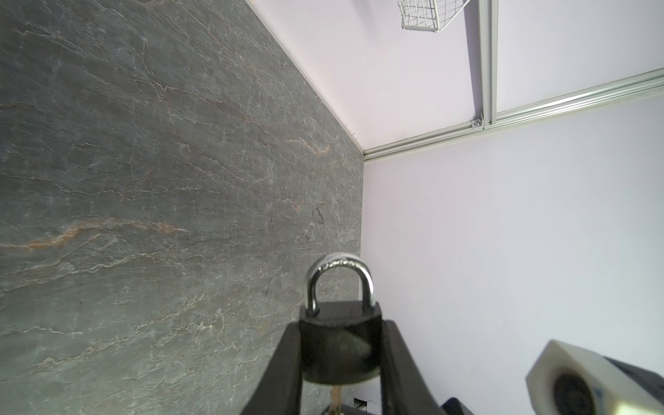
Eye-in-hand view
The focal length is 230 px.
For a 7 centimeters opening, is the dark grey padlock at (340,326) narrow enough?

Yes.

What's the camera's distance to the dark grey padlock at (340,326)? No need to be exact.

3 inches.

